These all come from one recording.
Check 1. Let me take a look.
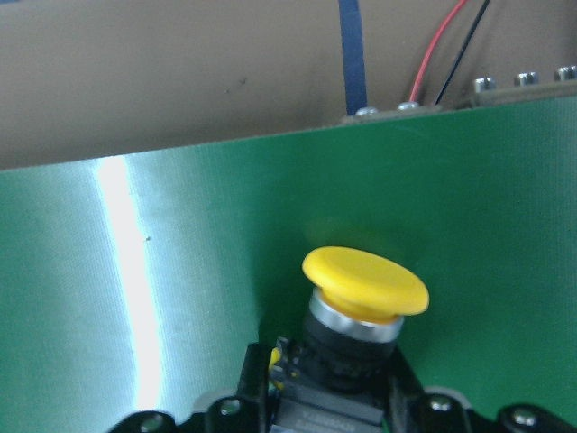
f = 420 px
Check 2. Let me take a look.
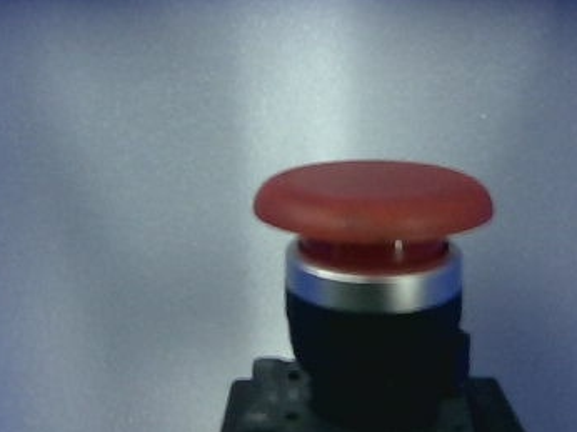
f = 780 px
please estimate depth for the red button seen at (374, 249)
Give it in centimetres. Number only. 13.6
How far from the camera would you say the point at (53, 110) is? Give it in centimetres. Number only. 18.8
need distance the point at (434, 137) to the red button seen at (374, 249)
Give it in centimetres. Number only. 5.7
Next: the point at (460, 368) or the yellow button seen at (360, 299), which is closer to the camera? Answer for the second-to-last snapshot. yellow button seen at (360, 299)
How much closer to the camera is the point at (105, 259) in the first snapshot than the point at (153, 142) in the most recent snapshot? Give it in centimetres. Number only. 3.3
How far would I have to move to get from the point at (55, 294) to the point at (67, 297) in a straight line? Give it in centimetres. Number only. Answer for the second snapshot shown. 0.3
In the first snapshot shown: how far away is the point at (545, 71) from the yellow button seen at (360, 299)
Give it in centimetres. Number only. 16.1
